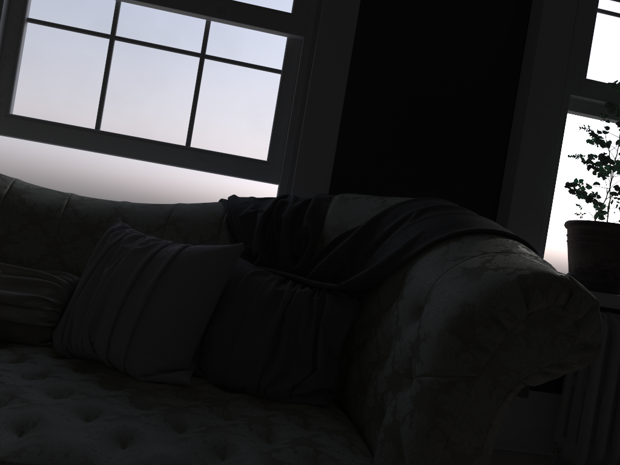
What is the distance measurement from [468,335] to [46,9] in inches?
97.3

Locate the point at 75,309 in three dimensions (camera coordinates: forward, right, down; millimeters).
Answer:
(1663, -725, 204)

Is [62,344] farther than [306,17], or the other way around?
[306,17]

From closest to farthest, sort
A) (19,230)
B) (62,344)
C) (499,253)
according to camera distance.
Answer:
(499,253) < (62,344) < (19,230)

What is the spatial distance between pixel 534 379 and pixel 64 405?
1049mm

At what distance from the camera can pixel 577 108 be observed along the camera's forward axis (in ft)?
9.34

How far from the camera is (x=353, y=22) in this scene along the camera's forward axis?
2.60 metres

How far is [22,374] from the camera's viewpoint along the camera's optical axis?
1.45 meters

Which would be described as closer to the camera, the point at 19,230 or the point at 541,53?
the point at 19,230

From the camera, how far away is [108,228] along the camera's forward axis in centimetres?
198

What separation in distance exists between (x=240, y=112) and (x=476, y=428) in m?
1.98

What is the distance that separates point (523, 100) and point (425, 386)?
212cm

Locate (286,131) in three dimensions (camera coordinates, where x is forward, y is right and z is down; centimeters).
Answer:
(265, -12, -55)

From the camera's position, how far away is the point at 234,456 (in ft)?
3.83

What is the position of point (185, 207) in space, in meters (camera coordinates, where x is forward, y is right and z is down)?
(2.10, -0.49, -0.14)

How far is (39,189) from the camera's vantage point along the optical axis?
6.75ft

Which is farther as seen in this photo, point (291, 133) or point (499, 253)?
point (291, 133)

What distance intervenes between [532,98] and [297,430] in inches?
85.6

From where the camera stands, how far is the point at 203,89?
2.62 meters

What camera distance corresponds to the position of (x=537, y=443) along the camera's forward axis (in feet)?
9.43

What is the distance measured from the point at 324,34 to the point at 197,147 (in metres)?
0.82

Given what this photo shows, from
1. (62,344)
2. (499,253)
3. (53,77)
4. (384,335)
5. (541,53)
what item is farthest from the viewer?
(541,53)

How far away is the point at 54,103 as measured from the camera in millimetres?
2536
